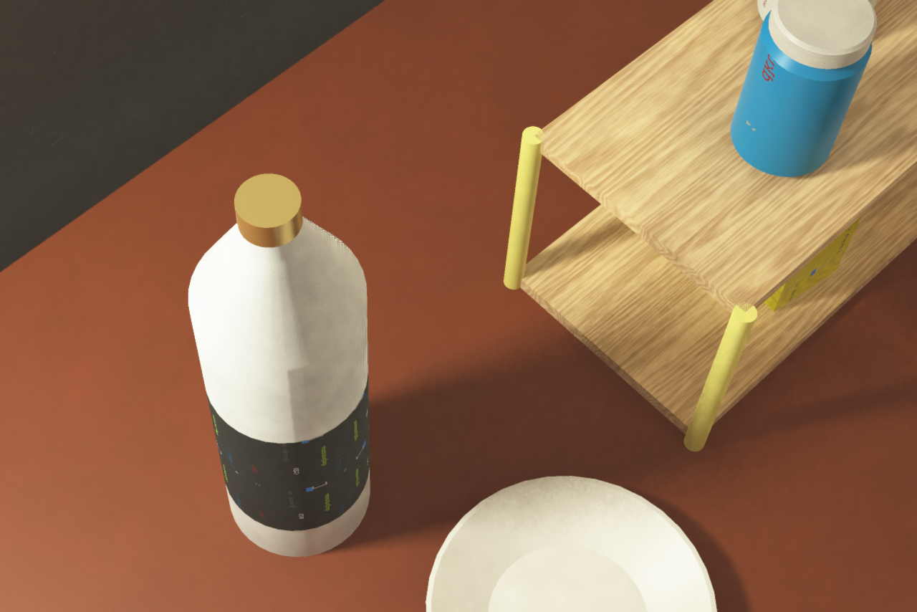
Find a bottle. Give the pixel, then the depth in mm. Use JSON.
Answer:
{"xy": [286, 371], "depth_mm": 721}

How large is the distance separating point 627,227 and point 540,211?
63mm

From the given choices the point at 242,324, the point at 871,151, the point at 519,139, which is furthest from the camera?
the point at 519,139

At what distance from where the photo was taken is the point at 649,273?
3.365 feet

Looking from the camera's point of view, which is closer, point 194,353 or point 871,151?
point 871,151

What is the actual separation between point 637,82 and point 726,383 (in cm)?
19.1

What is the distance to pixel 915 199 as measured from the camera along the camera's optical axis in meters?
1.069

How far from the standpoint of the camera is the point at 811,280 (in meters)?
1.013

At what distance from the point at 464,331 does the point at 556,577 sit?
0.184 metres

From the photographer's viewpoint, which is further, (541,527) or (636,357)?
(636,357)

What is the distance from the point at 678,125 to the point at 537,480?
23.3cm

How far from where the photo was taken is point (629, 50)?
1144 mm

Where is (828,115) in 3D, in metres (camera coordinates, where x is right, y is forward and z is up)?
(0.205, 0.832, 0.105)

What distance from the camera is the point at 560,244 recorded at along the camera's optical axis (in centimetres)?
103.5

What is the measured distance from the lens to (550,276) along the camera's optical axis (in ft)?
3.348

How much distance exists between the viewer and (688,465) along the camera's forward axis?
962 mm

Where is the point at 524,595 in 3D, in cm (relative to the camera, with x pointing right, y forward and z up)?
(4.0, 90.7, -17.5)

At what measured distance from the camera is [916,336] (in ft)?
3.348
